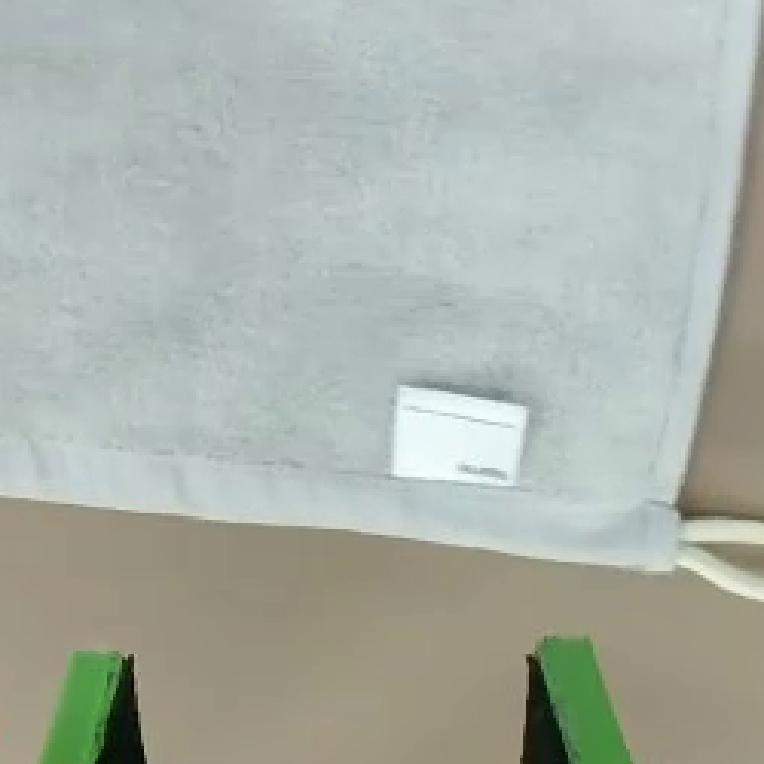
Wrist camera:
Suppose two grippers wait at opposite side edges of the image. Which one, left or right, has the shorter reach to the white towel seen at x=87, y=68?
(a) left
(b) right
a
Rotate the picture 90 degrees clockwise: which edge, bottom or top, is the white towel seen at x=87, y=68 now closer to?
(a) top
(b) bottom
a
